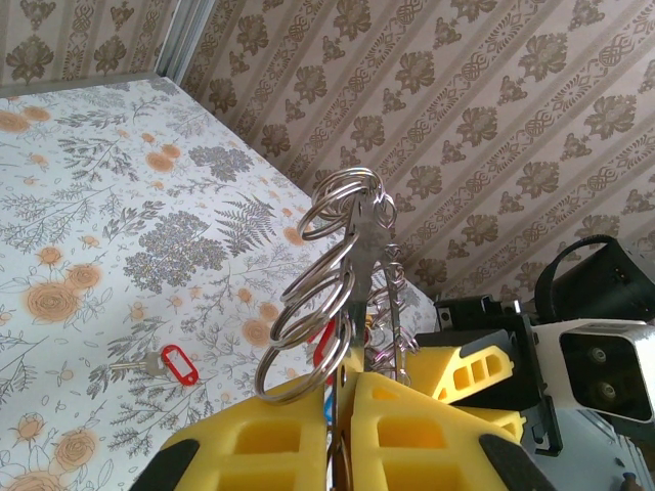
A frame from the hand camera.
Which is the closer of the two, the point at (x=171, y=270) or the point at (x=427, y=129)? the point at (x=171, y=270)
Is the camera closer to the point at (x=140, y=219) than to the point at (x=334, y=27)? yes
How far does the camera sit from the point at (x=173, y=208), in centimeters? around 55.8 cm
Depth check: which is nearer the camera, the point at (x=358, y=366) or the point at (x=257, y=257)? the point at (x=358, y=366)
